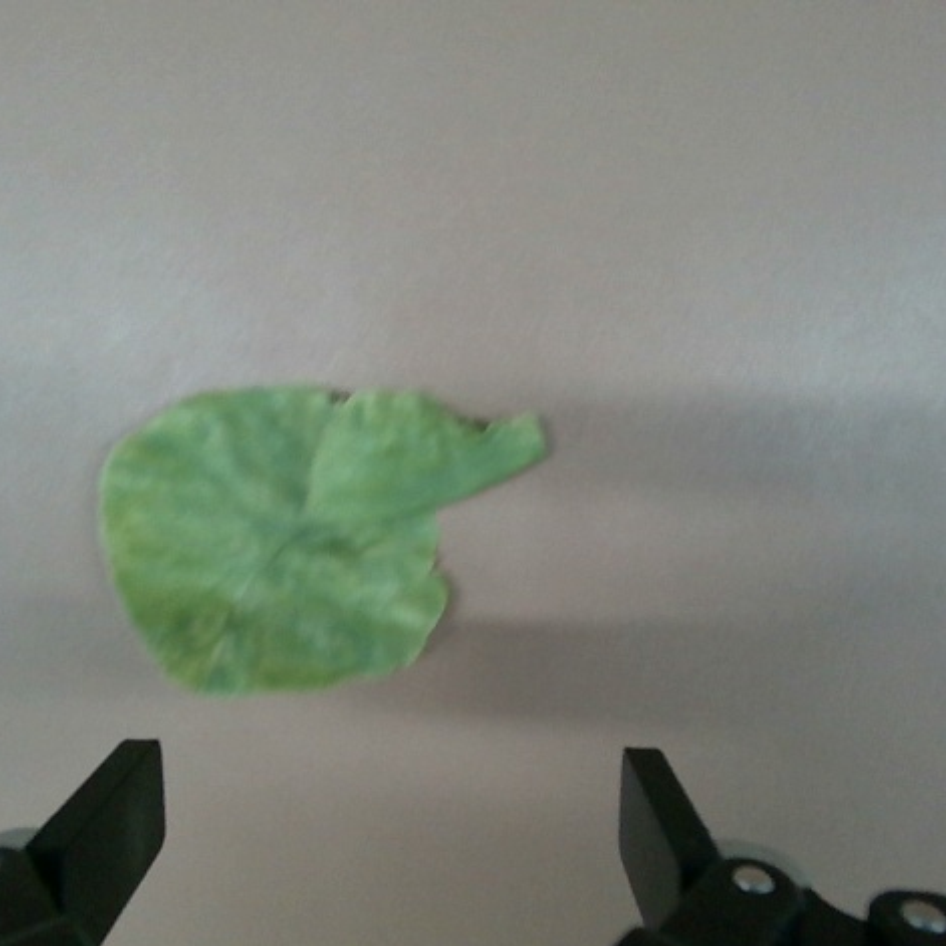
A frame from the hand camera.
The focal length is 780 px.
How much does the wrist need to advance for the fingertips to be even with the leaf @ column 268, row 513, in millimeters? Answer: ~101 millimeters
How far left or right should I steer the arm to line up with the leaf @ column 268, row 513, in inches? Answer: left: 1.9 inches
